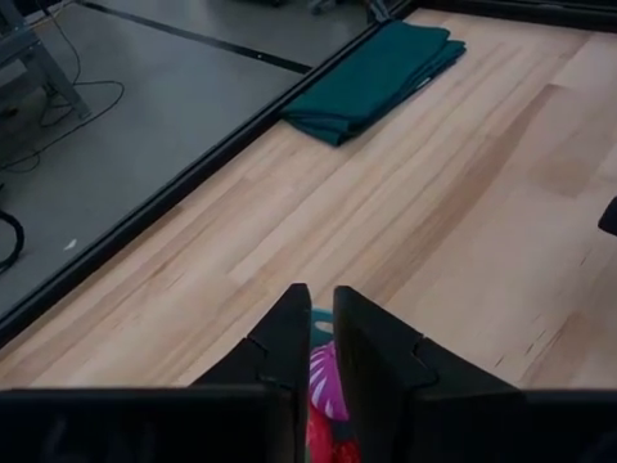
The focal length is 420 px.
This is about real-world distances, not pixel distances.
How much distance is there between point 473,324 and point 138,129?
8.145 ft

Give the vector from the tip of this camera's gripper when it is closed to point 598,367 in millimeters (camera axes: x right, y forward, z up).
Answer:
(192, 181, -72)

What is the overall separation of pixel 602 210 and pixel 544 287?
96 millimetres

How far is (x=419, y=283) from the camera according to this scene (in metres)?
0.358

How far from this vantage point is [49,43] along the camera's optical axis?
3.646 metres

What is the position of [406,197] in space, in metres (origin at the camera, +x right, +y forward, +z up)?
(0.098, 0.425, 0.034)

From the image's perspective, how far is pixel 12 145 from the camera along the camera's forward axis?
8.548ft

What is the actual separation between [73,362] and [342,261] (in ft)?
0.896

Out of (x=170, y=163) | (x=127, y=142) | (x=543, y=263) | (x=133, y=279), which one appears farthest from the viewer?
(x=127, y=142)

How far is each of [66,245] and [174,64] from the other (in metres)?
1.592

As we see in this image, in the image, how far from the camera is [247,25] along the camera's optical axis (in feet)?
9.999

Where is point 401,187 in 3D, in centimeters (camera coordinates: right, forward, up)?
(9.5, 43.6, 4.6)

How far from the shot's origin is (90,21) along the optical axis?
379.2cm

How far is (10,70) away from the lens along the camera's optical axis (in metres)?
2.723

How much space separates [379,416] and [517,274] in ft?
1.029

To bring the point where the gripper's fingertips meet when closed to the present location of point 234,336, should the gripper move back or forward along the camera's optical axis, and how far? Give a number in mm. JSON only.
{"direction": "forward", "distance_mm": 253}

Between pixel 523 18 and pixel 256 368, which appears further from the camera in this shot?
pixel 523 18

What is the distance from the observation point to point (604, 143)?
16.88 inches

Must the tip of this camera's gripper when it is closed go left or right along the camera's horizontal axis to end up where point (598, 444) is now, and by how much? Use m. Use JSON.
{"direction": "right", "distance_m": 0.022}

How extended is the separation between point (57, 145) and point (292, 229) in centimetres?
263.7

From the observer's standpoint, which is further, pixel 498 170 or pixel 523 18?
pixel 523 18

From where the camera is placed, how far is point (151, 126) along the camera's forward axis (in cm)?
240.2

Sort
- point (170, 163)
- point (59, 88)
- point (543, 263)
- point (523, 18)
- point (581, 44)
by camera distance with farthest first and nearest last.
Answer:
point (59, 88) → point (170, 163) → point (523, 18) → point (581, 44) → point (543, 263)

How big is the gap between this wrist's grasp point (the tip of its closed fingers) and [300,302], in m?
0.018

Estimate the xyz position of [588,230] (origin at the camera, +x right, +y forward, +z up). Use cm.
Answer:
(23.0, 35.6, 0.0)

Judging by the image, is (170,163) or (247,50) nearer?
(170,163)

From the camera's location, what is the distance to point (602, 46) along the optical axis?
20.97 inches
